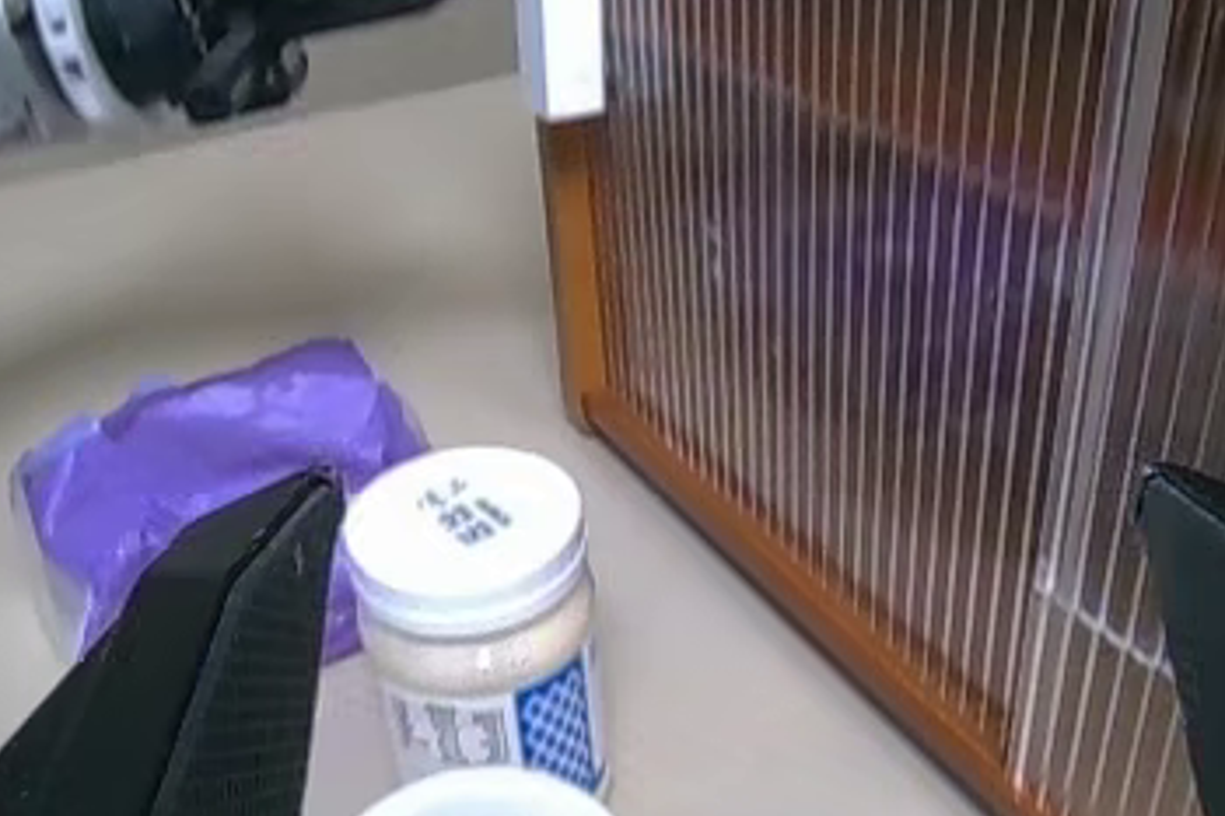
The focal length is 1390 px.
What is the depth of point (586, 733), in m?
0.301
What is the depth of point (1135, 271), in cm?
22.7
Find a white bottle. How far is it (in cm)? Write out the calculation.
Pixel: (470, 544)
Endpoints: (362, 636), (592, 615)
Size in pixels = √((592 - 362)² + (636 - 615)²) = 231 px
True size ≈ 4.7 cm
Distance from the camera = focal length × true size / size in pixels = 1390 × 4.7 / 231 = 28.3 cm
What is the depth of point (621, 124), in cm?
37.8
